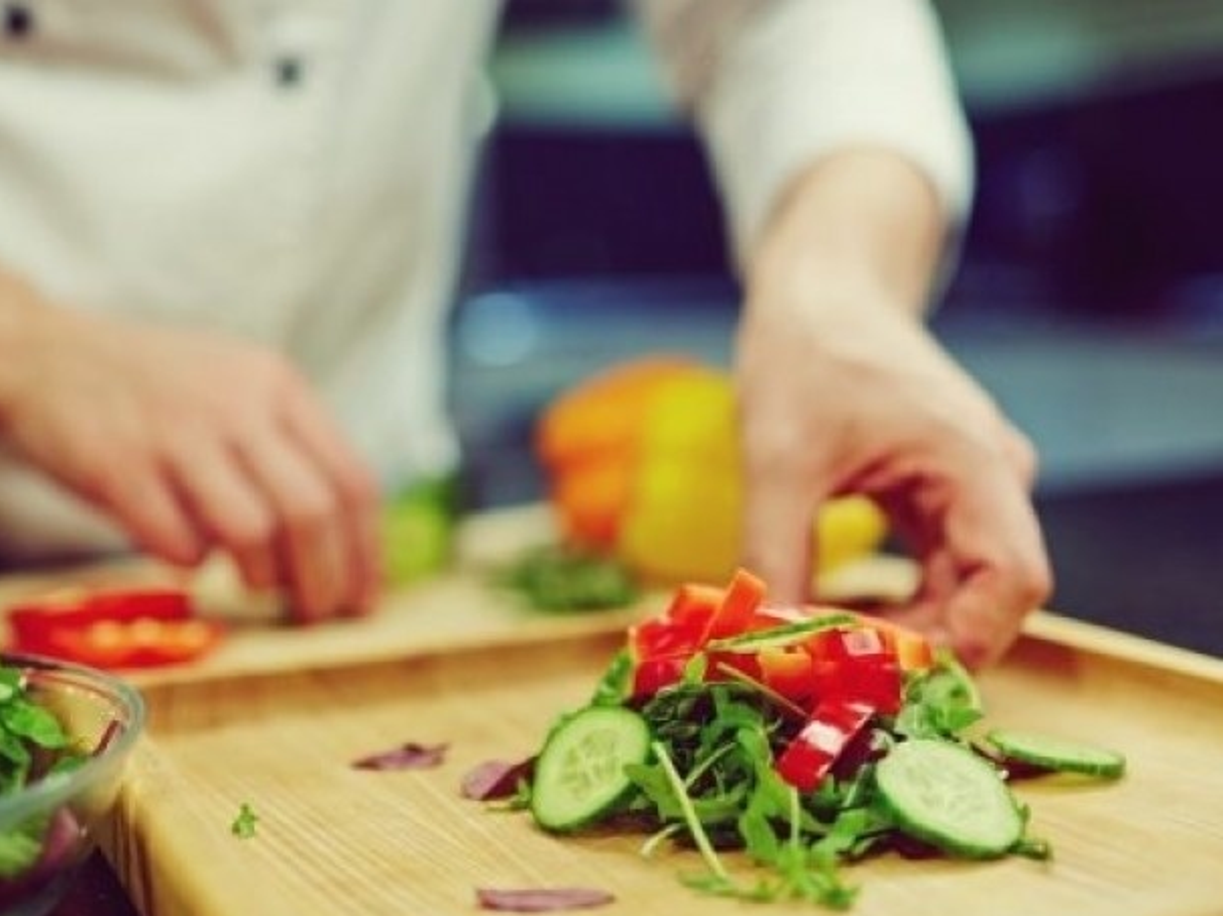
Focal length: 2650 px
<question>What is the depth value of the sliced red pepper ring at (114,626)? Answer in a sentence.</question>
<answer>From the lens, the sliced red pepper ring at (114,626) is about 0.922 m away.</answer>
<question>how much deeper in the frame is the salad on board at (792,745) than the surface at (15,822)
Answer in a sentence.</question>
<answer>Behind the surface at (15,822), at a greater camera distance, sits the salad on board at (792,745), by 0.098 m.</answer>
<question>Please report how much more distance separates the camera from the surface at (263,283) than from the surface at (965,537). Answer in a sentence.</question>
<answer>The camera's distance to the surface at (263,283) is greater than its distance to the surface at (965,537) by 0.231 m.</answer>
<question>how far away is the surface at (263,283) from the cucumber slice at (1058,753)
Answer in a sentence.</question>
<answer>The distance separating the cucumber slice at (1058,753) and the surface at (263,283) is roughly 0.446 m.</answer>
<question>Between the cucumber slice at (1058,753) and the surface at (822,224), which is nearer the lens? Answer in a sentence.</question>
<answer>Of the surface at (822,224) and the cucumber slice at (1058,753), the lower depth value goes to the cucumber slice at (1058,753).</answer>
